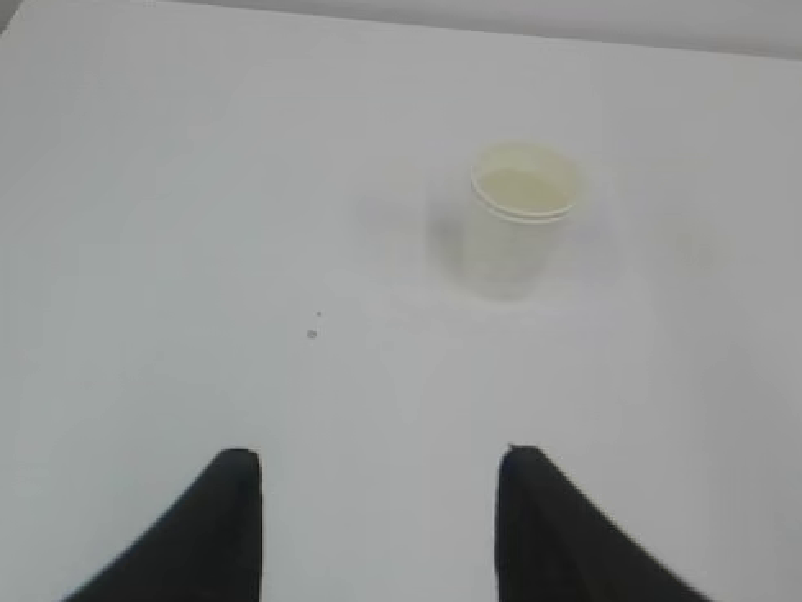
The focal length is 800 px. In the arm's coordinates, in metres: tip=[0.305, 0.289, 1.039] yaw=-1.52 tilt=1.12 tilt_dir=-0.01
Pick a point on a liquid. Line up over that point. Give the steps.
Liquid: at (517, 191)
Spot straight below the gripper: below the picture
Gap right in the picture ≈ 0.121 m
Gap up in the picture ≈ 0.342 m
Picture right, in the arm's axes = (cos(yaw), sin(yaw)) = (cos(-1.52), sin(-1.52)) = (0.051, -0.999)
Picture up, in the arm's axes = (-sin(yaw), cos(yaw)) = (0.999, 0.051)
Move = gap right × picture right + gap up × picture up = 0.121 × (0.051, -0.999) + 0.342 × (0.999, 0.051) = (0.348, -0.103) m
Target = tip + move = (0.305, 0.289) + (0.348, -0.103) = (0.653, 0.186) m
Length of the move = √(0.348² + (-0.103)²) = 0.363 m
Lined up before the move (within 0.02 m)? 0.363 ≥ 0.02, so no
